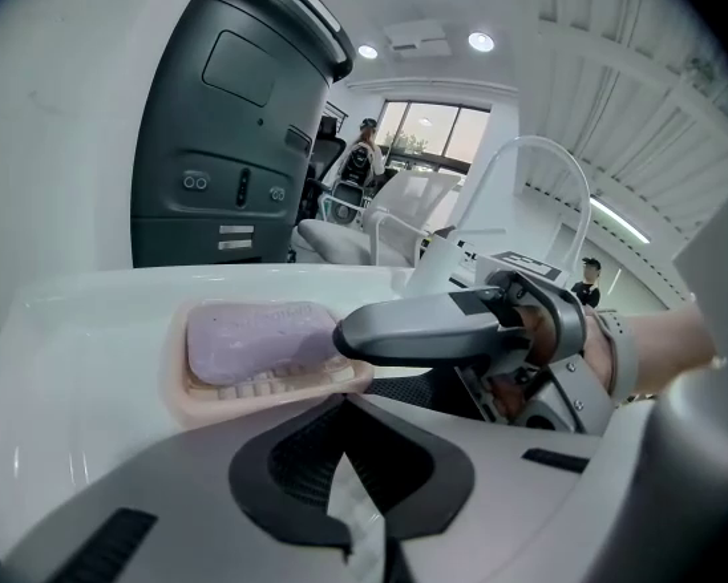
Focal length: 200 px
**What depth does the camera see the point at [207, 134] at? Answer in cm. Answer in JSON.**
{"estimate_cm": 25.5}

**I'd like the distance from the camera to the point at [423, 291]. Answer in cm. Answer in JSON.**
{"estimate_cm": 32.1}

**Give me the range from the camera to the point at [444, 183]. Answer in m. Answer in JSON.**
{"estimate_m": 0.846}

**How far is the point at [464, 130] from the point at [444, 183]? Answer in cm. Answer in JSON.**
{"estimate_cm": 566.1}

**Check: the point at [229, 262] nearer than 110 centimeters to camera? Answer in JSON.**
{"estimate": true}

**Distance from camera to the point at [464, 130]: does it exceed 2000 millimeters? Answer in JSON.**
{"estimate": true}

